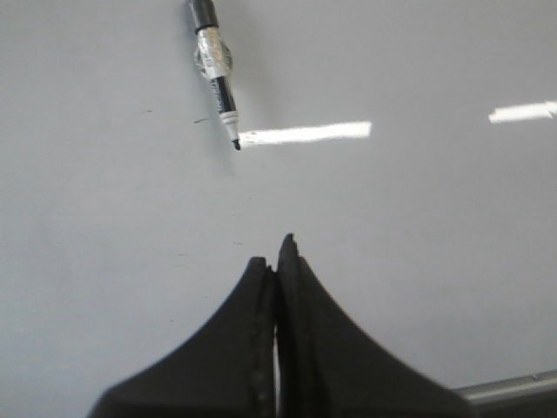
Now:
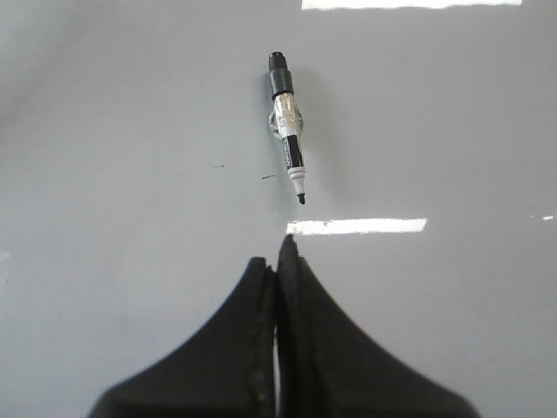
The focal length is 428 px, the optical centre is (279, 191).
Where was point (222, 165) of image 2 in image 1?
[148, 111]
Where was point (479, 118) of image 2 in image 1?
[414, 44]
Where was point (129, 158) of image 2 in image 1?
[41, 109]
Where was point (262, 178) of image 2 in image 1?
[194, 122]
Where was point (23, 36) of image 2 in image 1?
out of view
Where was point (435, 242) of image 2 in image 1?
[370, 175]
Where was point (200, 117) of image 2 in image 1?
[117, 58]
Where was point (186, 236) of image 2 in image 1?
[119, 190]
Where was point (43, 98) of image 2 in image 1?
out of view
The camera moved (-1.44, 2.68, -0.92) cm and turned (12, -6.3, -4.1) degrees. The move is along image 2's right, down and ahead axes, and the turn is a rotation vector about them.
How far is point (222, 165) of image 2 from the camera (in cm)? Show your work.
Match in image 1: (148, 111)
Lens distortion: small
With the camera's turn undone = (148, 111) rotated by (-12, 6.3, 4.1) degrees = (203, 195)
Disparity in y = 195 - 165 = 30 px
Pixels from centre = 195 - 191 = 4 px
Depth = (focal length * move down - pixels from centre * move ahead) / disparity = (428 * 2.68 - 4 * (-0.92)) / 30 = (1147.04 - (-3.68)) / 30 = 1150.72 / 30 = 38.4 cm
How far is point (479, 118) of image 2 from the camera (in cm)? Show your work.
Match in image 1: (414, 44)
Lens distortion: small
With the camera's turn undone = (414, 44) rotated by (-12, 6.3, 4.1) degrees = (467, 146)
Disparity in y = 146 - 118 = 28 px
Pixels from centre = 146 - 191 = -45 px
Depth = (focal length * move down - pixels from centre * move ahead) / disparity = (428 * 2.68 - (-45) * (-0.92)) / 28 = (1147.04 - 41.4) / 28 = 1105.64 / 28 = 39.5 cm
